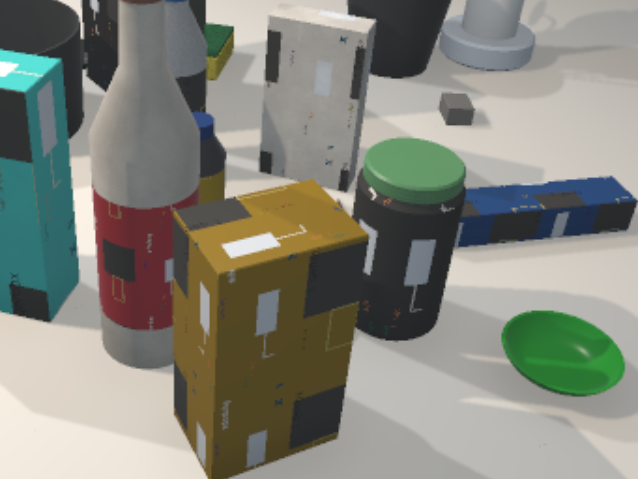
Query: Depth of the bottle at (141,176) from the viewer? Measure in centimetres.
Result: 54.4
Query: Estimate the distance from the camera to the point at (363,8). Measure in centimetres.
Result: 105.8
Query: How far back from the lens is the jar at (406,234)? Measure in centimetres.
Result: 63.2
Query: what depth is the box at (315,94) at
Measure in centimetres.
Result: 82.3
